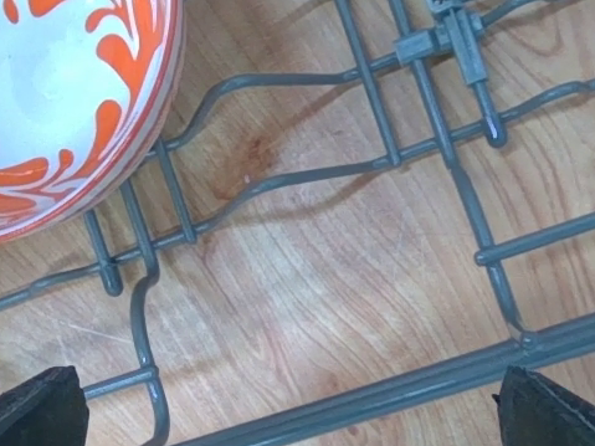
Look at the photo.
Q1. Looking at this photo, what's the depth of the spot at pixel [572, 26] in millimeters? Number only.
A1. 251

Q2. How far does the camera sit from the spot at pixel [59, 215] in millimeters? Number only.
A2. 198

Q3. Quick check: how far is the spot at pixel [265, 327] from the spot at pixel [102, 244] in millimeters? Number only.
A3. 61

